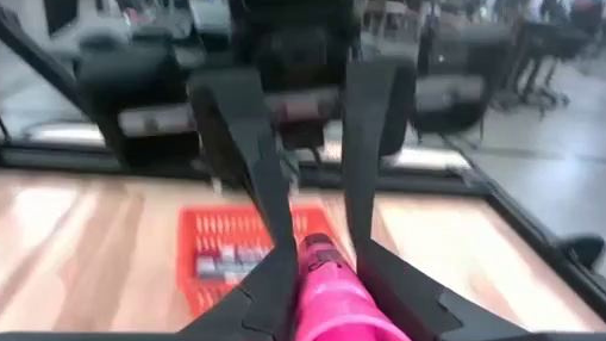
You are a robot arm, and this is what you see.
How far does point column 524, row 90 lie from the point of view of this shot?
4695 mm

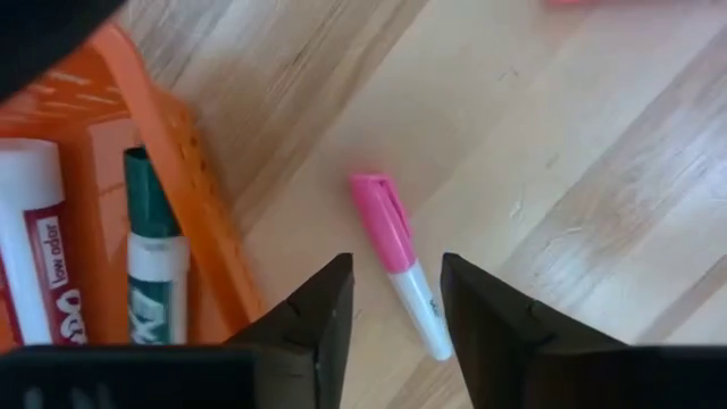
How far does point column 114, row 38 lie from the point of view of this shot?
77 mm

